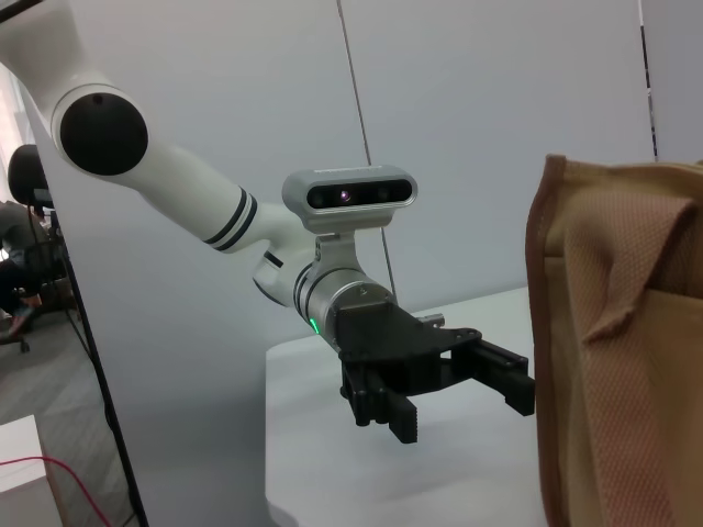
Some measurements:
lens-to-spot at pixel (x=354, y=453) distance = 0.597m.
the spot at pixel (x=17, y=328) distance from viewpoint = 4.103m.
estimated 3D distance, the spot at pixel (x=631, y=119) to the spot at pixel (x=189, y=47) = 0.589m.
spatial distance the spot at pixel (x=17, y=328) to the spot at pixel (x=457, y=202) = 3.921m.
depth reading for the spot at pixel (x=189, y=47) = 0.823m.
